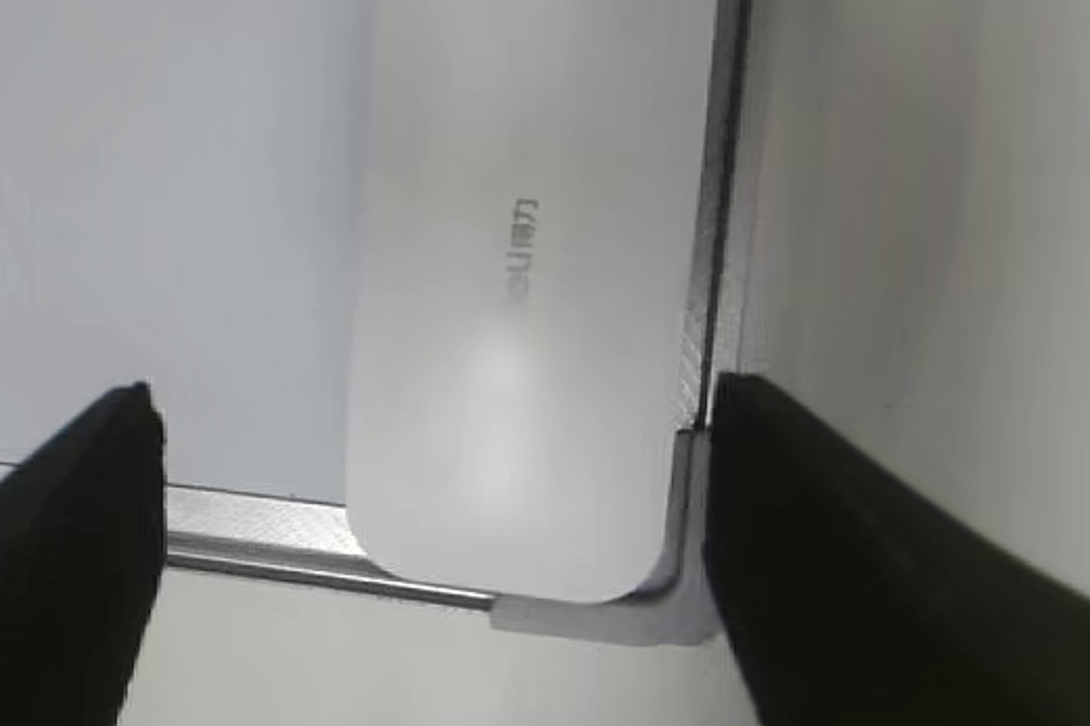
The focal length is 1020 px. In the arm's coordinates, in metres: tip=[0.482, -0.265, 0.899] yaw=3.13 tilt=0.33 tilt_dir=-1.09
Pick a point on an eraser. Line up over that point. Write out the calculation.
Eraser: pixel (526, 243)
Going straight down, the gripper lands at: (486, 310)
Gap right in the image ~ 0.008 m
Gap up in the image ~ 0.013 m
Image right, in the arm's axes = (cos(yaw), sin(yaw)) = (cos(3.13), sin(3.13)) = (-1.000, 0.012)
Image up, in the arm's axes = (-sin(yaw), cos(yaw)) = (-0.012, -1.000)
Move = gap right * image right + gap up * image up = 0.008 * (-1.000, 0.012) + 0.013 * (-0.012, -1.000) = (-0.008, -0.013) m
Target = tip + move = (0.482, -0.265) + (-0.008, -0.013) = (0.474, -0.278) m
Length of the move = sqrt((-0.008)**2 + (-0.013)**2) = 0.015 m
Lined up already (within 0.02 m)? 0.015 < 0.02, so yes
